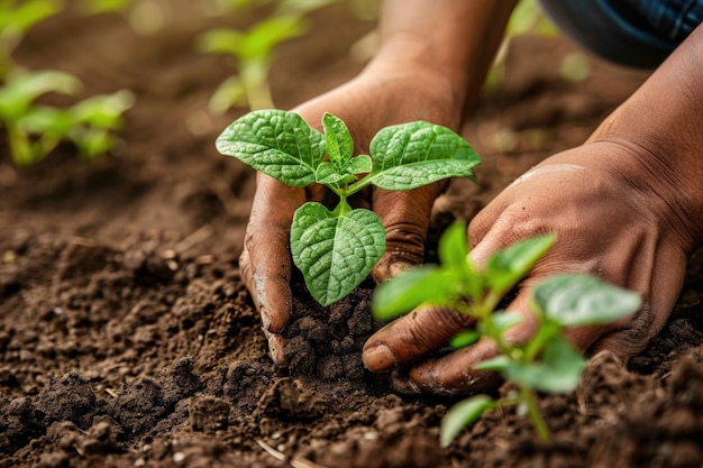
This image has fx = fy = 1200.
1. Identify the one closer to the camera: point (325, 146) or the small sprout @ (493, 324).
The small sprout @ (493, 324)
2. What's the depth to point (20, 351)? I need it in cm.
61.0 centimetres
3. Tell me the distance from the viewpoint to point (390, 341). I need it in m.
0.520 metres
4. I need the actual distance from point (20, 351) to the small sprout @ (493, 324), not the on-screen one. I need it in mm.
281 millimetres
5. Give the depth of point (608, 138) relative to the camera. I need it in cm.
56.9 centimetres
